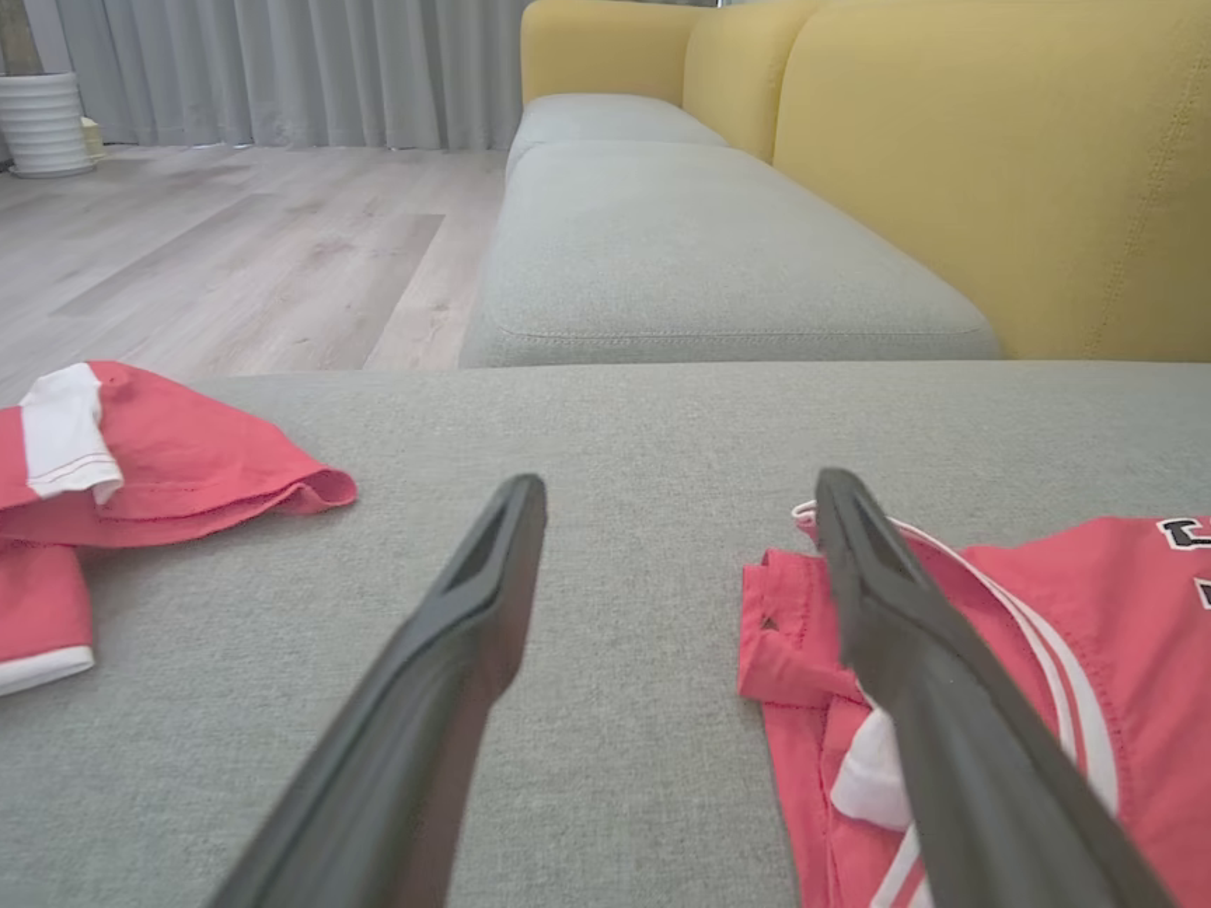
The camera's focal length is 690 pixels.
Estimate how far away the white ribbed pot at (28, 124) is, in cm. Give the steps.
Physical size ≈ 28.8 cm
Opposite edges: (0, 130), (80, 114)
Size in the image = √((80 - 0)² + (130 - 114)²) = 82 px
Depth = focal length × physical size / size in the image = 690 × 28.8 / 82 = 242.3 cm
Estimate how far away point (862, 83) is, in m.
1.143
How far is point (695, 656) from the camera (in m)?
0.254
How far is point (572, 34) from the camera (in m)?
2.580
